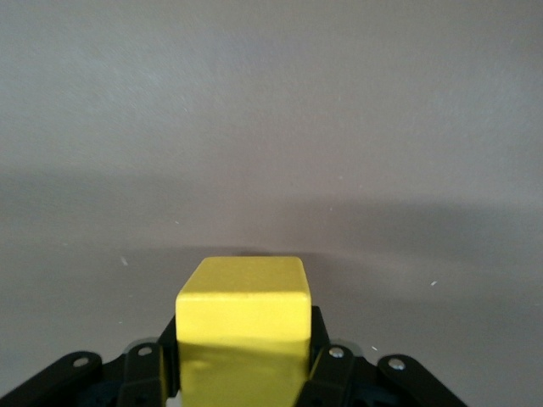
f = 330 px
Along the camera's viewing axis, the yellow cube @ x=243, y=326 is 0.120 metres out.
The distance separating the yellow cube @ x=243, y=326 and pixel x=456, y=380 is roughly 0.169 metres.
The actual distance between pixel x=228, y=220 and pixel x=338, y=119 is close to 0.086 metres.
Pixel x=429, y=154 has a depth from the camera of 0.184 metres.
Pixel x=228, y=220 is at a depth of 0.196 metres.
